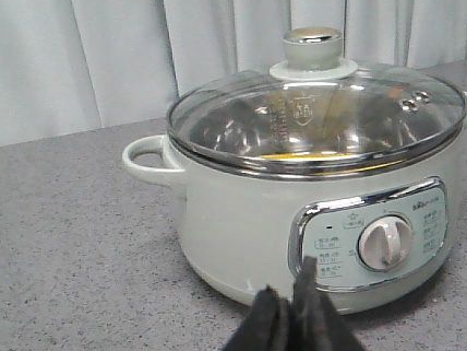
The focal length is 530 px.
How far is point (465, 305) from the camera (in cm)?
42.9
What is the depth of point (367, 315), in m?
0.42
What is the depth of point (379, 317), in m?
0.42
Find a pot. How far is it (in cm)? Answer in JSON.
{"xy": [342, 170], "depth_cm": 34.2}
